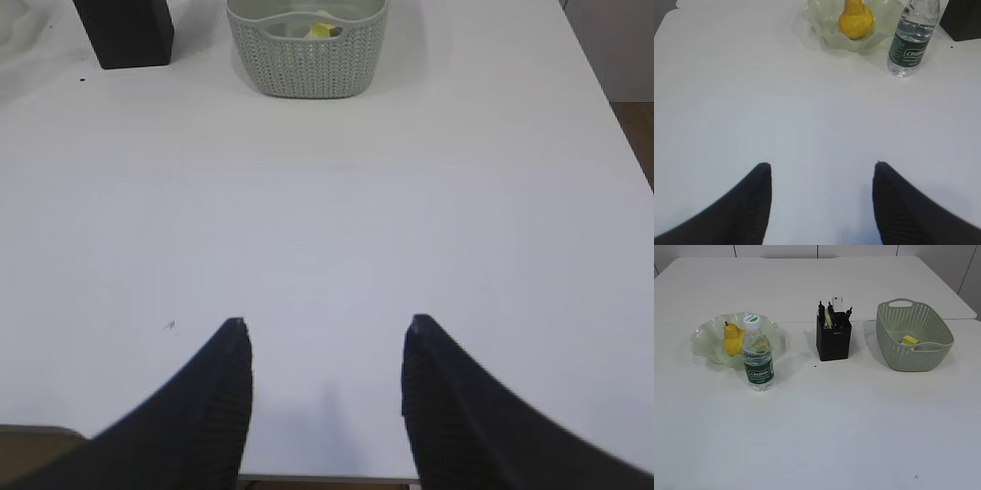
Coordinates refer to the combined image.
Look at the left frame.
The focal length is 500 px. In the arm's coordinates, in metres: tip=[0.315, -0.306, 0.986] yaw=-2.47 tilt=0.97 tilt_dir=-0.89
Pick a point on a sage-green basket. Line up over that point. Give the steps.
Sage-green basket: pixel (307, 56)
Spot straight below the gripper: (325, 452)
Offset right in the image ≈ -0.012 m
Offset up in the image ≈ 0.334 m
Image right, in the arm's axes = (cos(yaw), sin(yaw)) = (cos(-2.47), sin(-2.47)) = (-0.783, -0.622)
Image up, in the arm's axes = (-sin(yaw), cos(yaw)) = (0.622, -0.783)
Move = offset right × image right + offset up × image up = -0.012 × (-0.783, -0.622) + 0.334 × (0.622, -0.783) = (0.217, -0.254) m
Goal = tip + move = (0.315, -0.306) + (0.217, -0.254) = (0.532, -0.560) m
Distance to move = √(0.217² + (-0.254)²) = 0.334 m
Lined up to begin with (within 0.02 m)? 0.334 ≥ 0.02, so no
